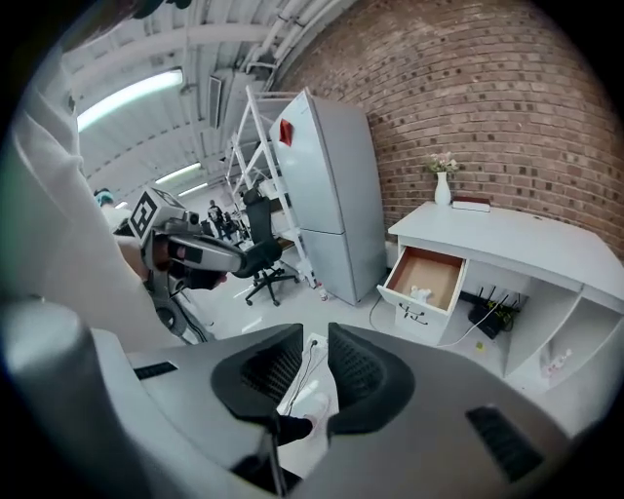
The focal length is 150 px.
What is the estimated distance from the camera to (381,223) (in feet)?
4.14

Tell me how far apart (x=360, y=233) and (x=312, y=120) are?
80.5 cm

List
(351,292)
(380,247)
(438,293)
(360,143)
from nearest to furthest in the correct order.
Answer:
(438,293) → (360,143) → (351,292) → (380,247)

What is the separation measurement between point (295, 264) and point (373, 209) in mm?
1177

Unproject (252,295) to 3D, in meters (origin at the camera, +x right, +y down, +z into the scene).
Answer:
(-0.757, 0.555, 1.661)

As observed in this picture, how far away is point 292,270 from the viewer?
2034 mm

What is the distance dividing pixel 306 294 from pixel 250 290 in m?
0.87

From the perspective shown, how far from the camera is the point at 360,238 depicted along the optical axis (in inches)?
42.72

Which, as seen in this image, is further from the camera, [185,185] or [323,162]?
[185,185]

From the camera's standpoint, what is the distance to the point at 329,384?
0.74 metres

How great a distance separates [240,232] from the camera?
4.46m

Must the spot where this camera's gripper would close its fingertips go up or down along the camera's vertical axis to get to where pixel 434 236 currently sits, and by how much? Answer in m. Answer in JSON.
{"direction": "up", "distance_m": 0.110}

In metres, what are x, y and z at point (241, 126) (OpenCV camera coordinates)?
(-0.814, -1.373, 1.250)

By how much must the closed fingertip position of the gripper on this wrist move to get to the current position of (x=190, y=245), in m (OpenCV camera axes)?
(-0.154, -0.059, 0.052)

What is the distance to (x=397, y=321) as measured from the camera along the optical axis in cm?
94.5

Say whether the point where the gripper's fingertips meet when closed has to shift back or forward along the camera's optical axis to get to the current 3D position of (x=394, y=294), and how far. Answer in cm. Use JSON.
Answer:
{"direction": "forward", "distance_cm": 45.5}

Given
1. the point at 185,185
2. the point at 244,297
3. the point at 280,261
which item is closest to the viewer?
the point at 244,297

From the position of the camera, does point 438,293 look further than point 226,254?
Yes

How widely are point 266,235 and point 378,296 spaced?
1.31m

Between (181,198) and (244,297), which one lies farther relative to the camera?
(181,198)

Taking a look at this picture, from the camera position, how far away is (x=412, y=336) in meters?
0.86

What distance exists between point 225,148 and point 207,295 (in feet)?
14.42

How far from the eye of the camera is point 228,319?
1490 mm

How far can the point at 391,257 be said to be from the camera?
4.642ft

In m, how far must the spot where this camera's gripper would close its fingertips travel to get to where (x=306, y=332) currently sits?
1.23

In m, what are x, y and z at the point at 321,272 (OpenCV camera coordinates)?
(0.063, 0.220, 1.424)

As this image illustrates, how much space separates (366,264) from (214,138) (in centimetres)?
457.7
